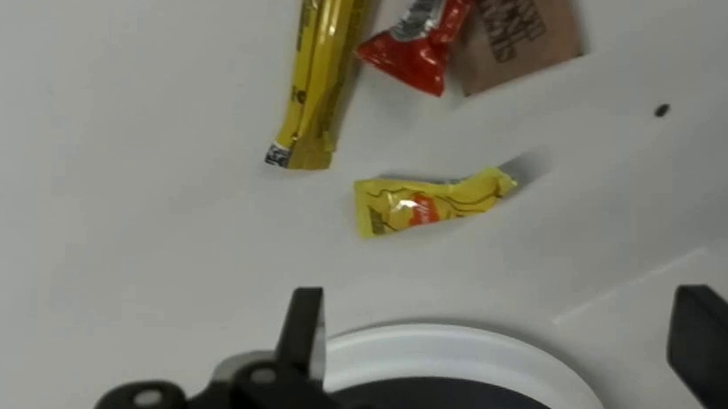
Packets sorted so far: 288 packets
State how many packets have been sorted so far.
288 packets
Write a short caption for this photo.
Small packets on a white surface
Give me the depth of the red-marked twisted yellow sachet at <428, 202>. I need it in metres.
0.291 metres
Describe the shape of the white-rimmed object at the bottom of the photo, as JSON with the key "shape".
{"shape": "round"}
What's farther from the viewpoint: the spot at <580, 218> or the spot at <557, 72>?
the spot at <580, 218>
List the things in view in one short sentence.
There are yellow packets, a red wrapper, a brown packet, a white-rimmed round object with a dark inside, and black gripper parts on or above a white surface.
